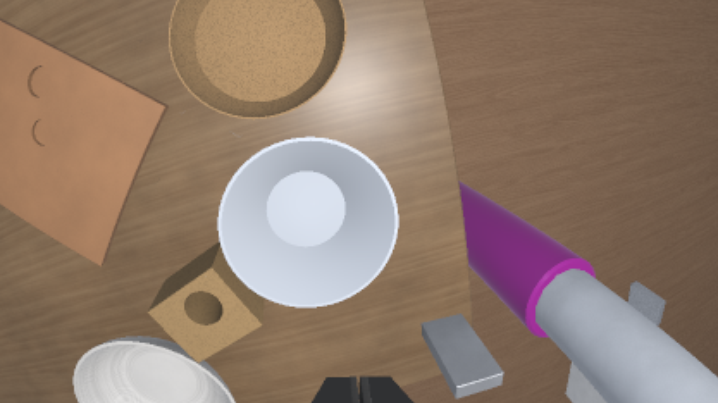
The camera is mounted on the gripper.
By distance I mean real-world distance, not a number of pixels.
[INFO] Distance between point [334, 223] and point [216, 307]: 109 mm
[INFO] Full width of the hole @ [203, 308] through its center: 27 mm
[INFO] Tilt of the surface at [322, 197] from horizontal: 0°
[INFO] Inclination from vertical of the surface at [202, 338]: 90°
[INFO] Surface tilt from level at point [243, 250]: 56°
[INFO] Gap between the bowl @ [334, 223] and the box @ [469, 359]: 92 mm
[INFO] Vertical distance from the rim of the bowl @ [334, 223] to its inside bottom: 39 mm
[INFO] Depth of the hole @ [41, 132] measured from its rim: 4 mm
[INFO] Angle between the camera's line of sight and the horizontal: 71°
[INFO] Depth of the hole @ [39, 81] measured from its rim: 5 mm
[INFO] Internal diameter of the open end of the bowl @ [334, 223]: 111 mm
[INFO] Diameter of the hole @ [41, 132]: 21 mm
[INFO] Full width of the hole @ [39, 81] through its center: 24 mm
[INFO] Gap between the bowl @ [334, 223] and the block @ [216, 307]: 9 mm
